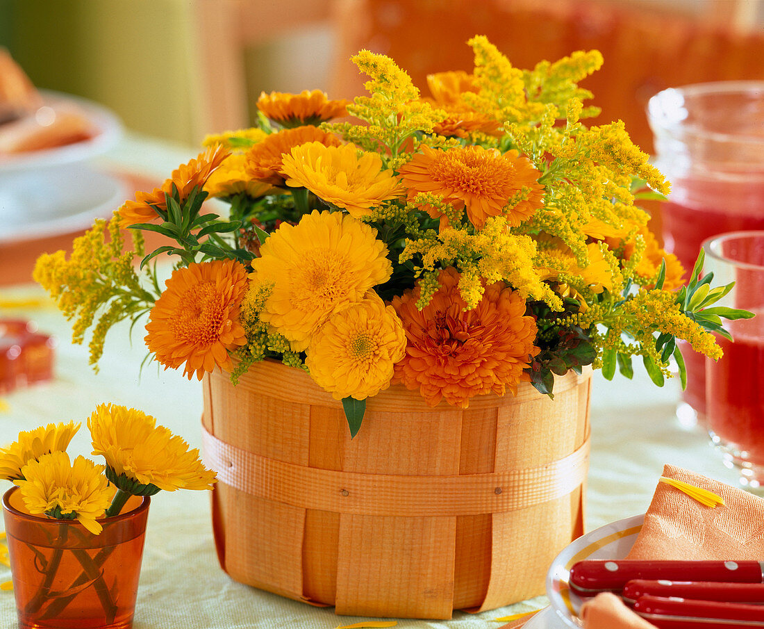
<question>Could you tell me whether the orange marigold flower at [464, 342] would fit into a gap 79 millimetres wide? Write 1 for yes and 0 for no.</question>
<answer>1</answer>
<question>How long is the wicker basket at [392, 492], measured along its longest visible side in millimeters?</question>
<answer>174 millimetres</answer>
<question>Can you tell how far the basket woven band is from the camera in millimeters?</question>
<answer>631 millimetres</answer>
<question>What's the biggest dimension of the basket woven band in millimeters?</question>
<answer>177 millimetres</answer>
